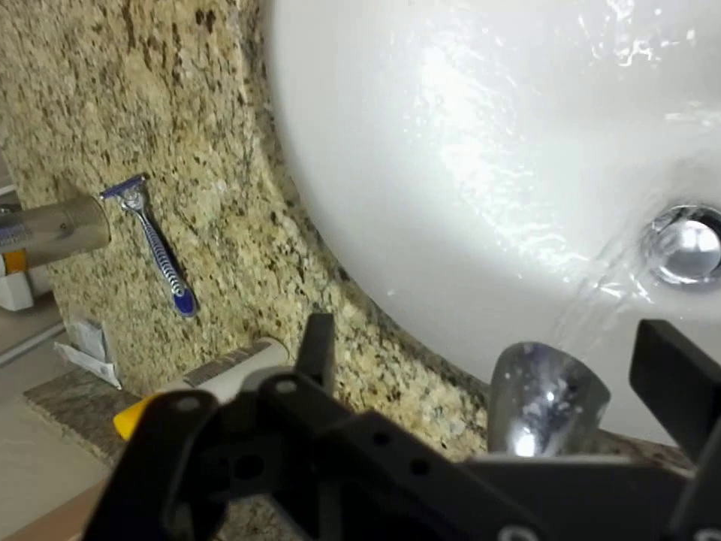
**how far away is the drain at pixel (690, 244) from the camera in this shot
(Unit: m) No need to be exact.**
0.33 metres

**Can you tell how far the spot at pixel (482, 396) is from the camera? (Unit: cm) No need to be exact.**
29 centimetres

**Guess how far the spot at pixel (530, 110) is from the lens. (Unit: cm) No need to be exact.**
34 centimetres

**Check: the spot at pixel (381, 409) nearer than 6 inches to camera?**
nope

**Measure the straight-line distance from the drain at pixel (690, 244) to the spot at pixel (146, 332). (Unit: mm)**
493 millimetres

